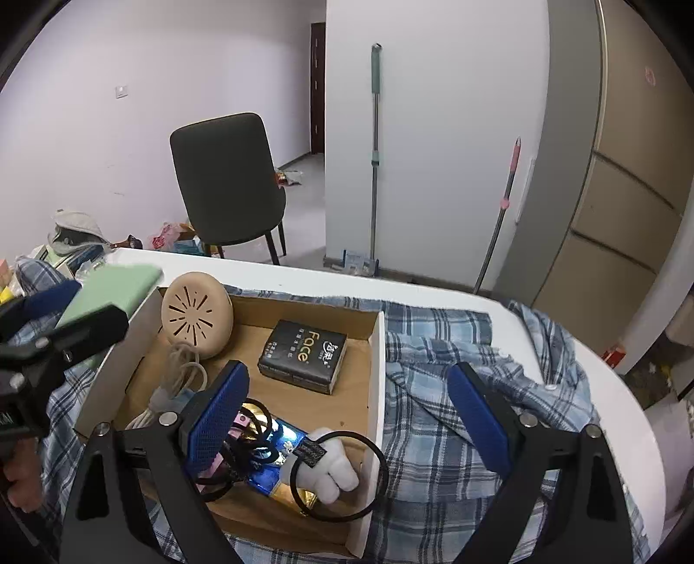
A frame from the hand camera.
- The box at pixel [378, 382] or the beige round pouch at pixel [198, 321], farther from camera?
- The beige round pouch
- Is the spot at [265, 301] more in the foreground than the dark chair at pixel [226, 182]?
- Yes
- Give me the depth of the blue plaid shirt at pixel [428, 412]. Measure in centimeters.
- 19.7 centimeters
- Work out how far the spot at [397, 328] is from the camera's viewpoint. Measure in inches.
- 10.5 inches
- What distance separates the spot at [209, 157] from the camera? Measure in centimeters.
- 75.0 centimeters
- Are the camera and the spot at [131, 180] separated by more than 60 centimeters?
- Yes
